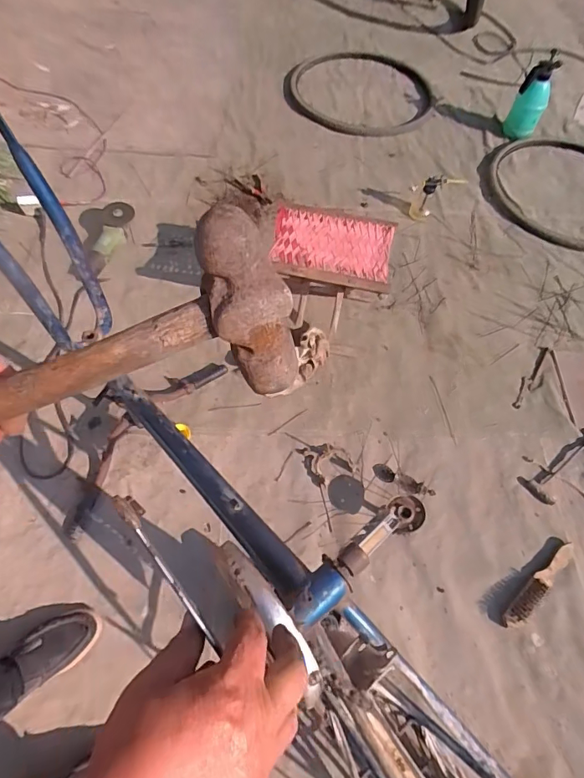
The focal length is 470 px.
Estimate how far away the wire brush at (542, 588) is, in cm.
104.9
